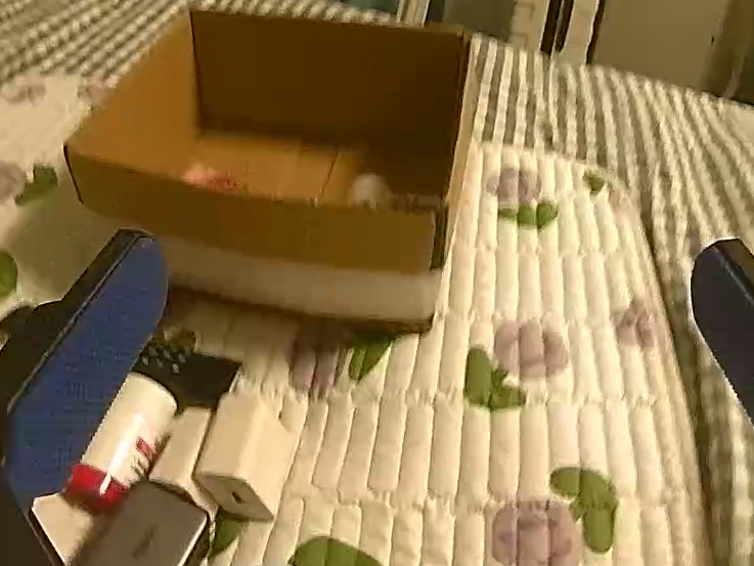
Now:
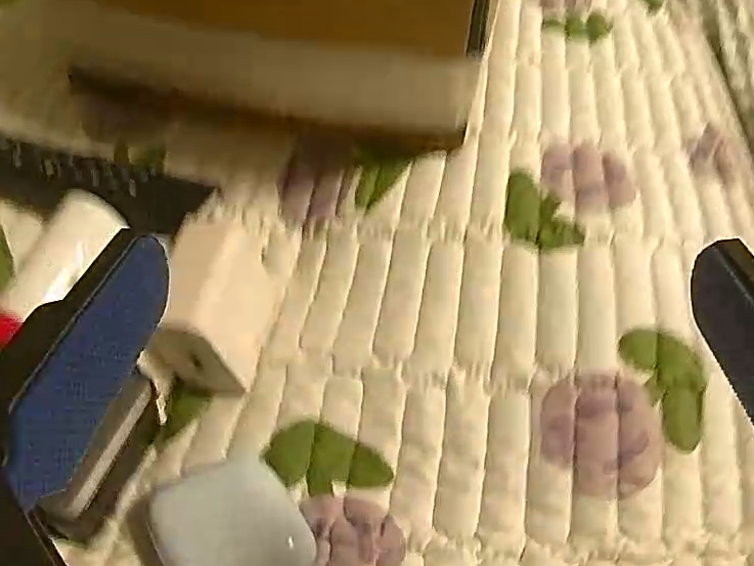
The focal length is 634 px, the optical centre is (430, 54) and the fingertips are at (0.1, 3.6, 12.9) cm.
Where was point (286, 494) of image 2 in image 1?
out of view
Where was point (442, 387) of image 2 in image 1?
[419, 511]
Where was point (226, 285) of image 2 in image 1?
[256, 442]
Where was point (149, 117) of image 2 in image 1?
[178, 302]
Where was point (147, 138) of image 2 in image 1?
[179, 322]
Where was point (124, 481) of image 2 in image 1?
out of view
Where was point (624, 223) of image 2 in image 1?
[557, 386]
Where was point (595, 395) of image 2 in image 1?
[532, 514]
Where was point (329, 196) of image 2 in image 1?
[328, 369]
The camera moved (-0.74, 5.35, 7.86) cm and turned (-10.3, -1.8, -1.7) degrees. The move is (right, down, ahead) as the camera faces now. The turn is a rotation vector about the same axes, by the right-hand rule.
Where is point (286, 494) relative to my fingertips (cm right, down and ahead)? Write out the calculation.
In image 1: out of view, so can't triangulate
Estimated depth ≈ 15.9 cm
Right of the camera ≈ -4.5 cm
Down from the camera ≈ 13.7 cm
From the fingertips = (right, down, depth) - fingertips = (-4.5, 13.7, 15.9) - (0.1, 3.6, 12.9) = (-4.6, 10.1, 3.0) cm
Between the fingers? no
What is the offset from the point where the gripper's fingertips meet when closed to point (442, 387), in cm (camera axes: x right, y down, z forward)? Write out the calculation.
In image 1: (419, 511)
Lens distortion: too large to triangulate
Estimated depth ≈ 19.9 cm
Right of the camera ≈ 0.4 cm
Down from the camera ≈ 11.6 cm
From the fingertips = (right, down, depth) - fingertips = (0.4, 11.6, 19.9) - (0.1, 3.6, 12.9) = (0.3, 8.0, 7.0) cm
Between the fingers? no
